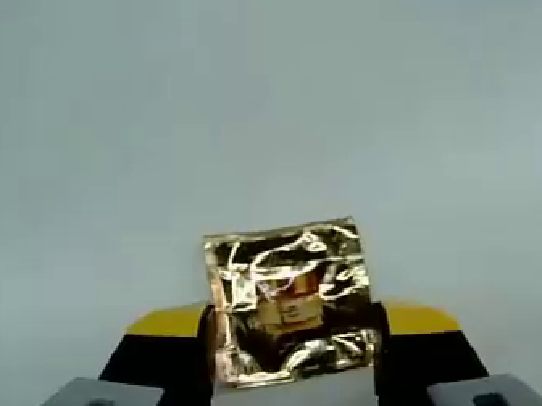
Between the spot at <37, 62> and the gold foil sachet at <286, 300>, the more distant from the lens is the spot at <37, 62>.
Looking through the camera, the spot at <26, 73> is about 20 cm away.
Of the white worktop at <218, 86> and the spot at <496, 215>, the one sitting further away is the white worktop at <218, 86>.
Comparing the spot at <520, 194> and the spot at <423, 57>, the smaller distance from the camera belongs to the spot at <520, 194>.
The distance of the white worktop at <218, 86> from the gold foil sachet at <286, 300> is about 12 cm.
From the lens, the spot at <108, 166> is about 16 cm away.
